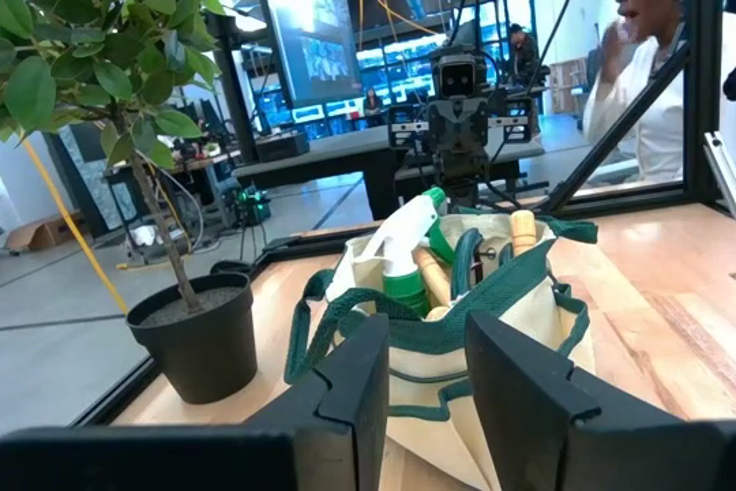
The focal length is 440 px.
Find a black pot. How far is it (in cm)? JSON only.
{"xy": [201, 347], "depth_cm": 40.6}
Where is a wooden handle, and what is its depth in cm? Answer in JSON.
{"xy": [436, 280], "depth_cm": 33.7}
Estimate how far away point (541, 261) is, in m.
0.266
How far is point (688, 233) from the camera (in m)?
0.586
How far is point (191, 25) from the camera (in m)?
0.338
